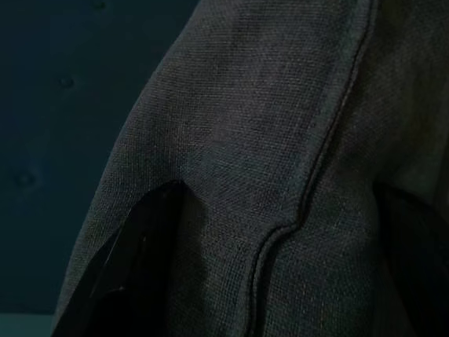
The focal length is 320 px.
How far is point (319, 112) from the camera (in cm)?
8.5
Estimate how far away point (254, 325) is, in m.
0.078
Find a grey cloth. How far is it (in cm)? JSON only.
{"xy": [304, 86], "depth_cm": 8.8}
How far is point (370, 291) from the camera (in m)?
0.082
